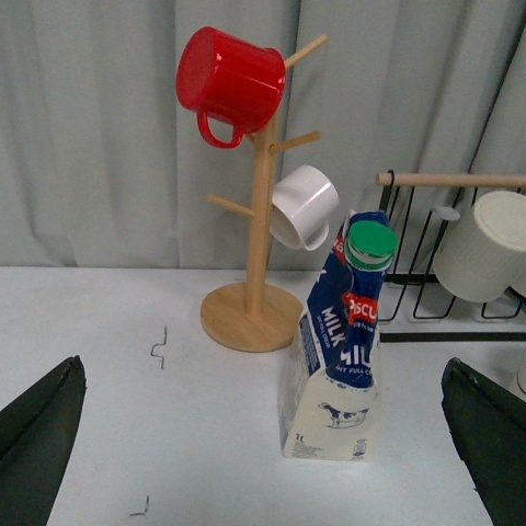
Suppose a depth sensor read the green cap at (373, 241) as exactly as far away as the small white mug at (496, 240), and the reading for the small white mug at (496, 240) was accurate. Was the reading for the green cap at (373, 241) too high or too low?
Answer:
too high
If the small white mug at (496, 240) were mistakenly moved to exactly where the green cap at (373, 241) is, would it shift to the right or left?
Answer:
left
Which side should I shove the small white mug at (496, 240) from, left or right, so it slides out of the frame across the more distant side edge?
Answer:
right
If the gripper traveled in a straight line from the camera to each object, which trip would be shorter, the small white mug at (496, 240) or the green cap at (373, 241)?
Answer:
the green cap
Should a rope on the green cap at (373, 241) be pulled rightwards to centre it in the frame?
Answer:
no
